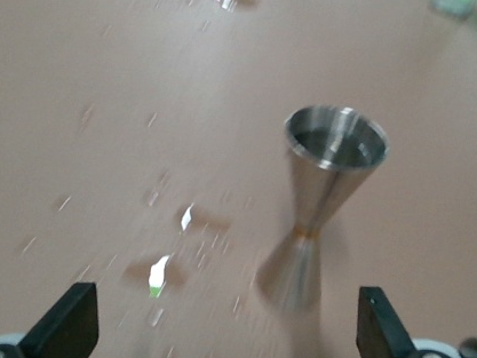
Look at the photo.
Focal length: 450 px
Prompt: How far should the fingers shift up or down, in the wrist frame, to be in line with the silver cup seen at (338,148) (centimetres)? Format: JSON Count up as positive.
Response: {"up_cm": 5.3}

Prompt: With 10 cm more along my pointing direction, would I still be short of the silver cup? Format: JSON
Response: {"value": false}

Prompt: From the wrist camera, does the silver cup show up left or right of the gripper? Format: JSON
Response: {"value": "right"}

